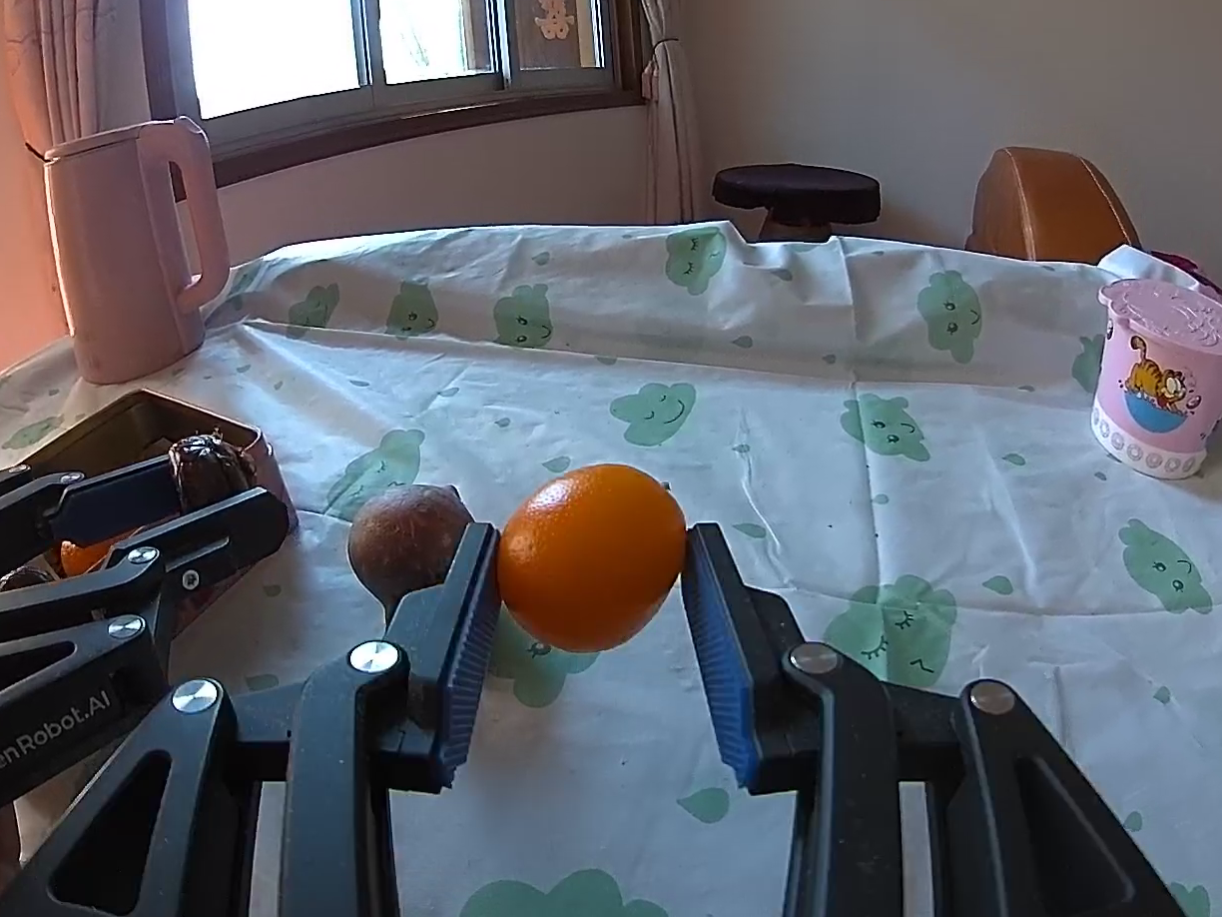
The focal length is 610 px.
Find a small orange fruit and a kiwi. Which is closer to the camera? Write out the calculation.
Small orange fruit: at (593, 551), depth ≈ 10.5 cm
Kiwi: at (405, 538), depth ≈ 19.0 cm
Depths: 10.5 < 19.0
Closer: small orange fruit
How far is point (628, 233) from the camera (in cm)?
43.4
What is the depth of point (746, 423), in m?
0.310
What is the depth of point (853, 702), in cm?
6.3
